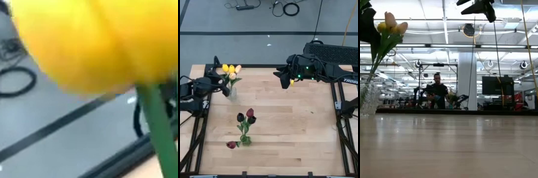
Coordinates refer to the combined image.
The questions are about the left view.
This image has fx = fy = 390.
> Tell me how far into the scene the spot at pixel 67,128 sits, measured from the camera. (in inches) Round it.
Close to 78 inches.
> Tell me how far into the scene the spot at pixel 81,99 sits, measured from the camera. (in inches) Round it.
Close to 85 inches.
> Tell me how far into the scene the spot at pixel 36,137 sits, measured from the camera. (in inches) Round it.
Close to 77 inches.
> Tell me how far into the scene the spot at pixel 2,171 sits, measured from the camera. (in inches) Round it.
Close to 70 inches.
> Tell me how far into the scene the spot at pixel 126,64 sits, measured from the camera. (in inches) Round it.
Close to 3 inches.
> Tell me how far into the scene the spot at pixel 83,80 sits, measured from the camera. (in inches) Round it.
Close to 3 inches.
